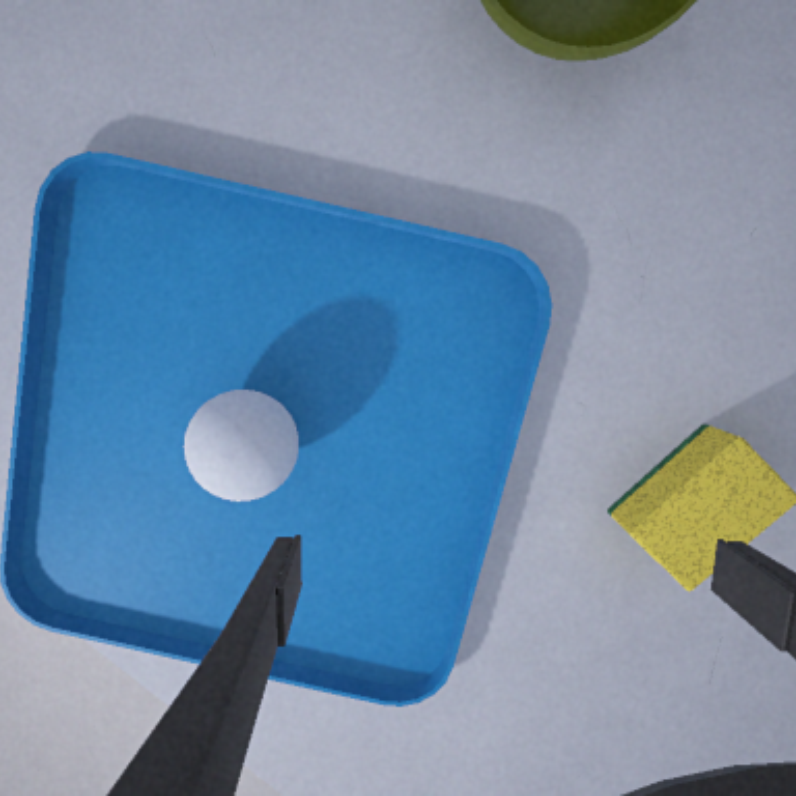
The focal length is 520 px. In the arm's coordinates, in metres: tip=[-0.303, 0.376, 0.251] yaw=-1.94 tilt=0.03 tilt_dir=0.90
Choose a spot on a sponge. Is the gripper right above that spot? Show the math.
Sponge: pixel (701, 502)
Where the gripper would land: (437, 401)
Gap right in the image ~ 0.155 m
Gap up in the image ~ -0.054 m
Image right, in the arm's axes = (cos(yaw), sin(yaw)) = (cos(-1.94), sin(-1.94)) = (-0.361, -0.933)
Image up, in the arm's axes = (-sin(yaw), cos(yaw)) = (0.933, -0.361)
Move = gap right * image right + gap up * image up = 0.155 * (-0.361, -0.933) + (-0.054) * (0.933, -0.361) = (-0.106, -0.125) m
Goal = tip + move = (-0.303, 0.376) + (-0.106, -0.125) = (-0.409, 0.251) m
Distance to move = sqrt((-0.106)**2 + (-0.125)**2) = 0.164 m
Lined up (within 0.02 m)? 0.164 >= 0.02, so no
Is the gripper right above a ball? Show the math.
Ball: pixel (241, 444)
Where the gripper would land: (437, 401)
Gap right in the image ~ -0.111 m
Gap up in the image ~ -0.014 m
Image right, in the arm's axes = (cos(yaw), sin(yaw)) = (cos(-1.94), sin(-1.94)) = (-0.361, -0.933)
Image up, in the arm's axes = (-sin(yaw), cos(yaw)) = (0.933, -0.361)
Move = gap right * image right + gap up * image up = -0.111 * (-0.361, -0.933) + (-0.014) * (0.933, -0.361) = (0.027, 0.109) m
Goal = tip + move = (-0.303, 0.376) + (0.027, 0.109) = (-0.276, 0.485) m
Distance to move = sqrt(0.027**2 + 0.109**2) = 0.112 m
Lined up (within 0.02 m)? 0.112 >= 0.02, so no
